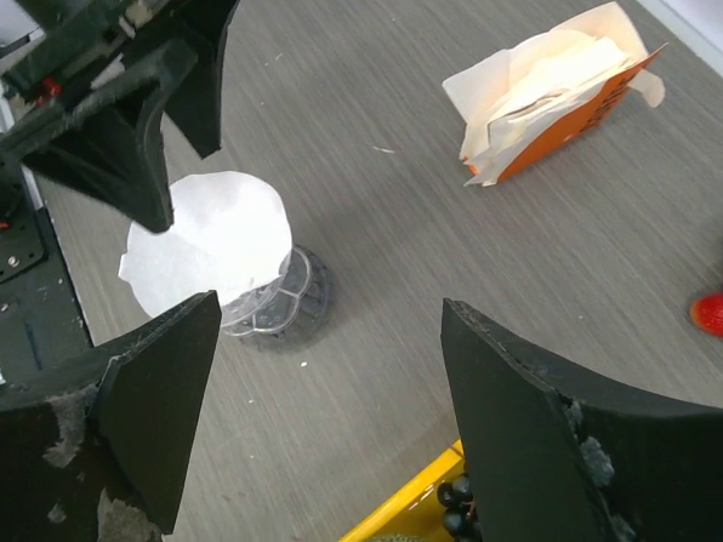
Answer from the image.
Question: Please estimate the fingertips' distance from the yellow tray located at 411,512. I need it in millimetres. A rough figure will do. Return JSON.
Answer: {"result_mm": 301}

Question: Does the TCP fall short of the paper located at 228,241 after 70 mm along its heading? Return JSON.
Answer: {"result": true}

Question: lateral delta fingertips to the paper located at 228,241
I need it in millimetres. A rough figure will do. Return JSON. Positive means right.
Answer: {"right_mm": -67}

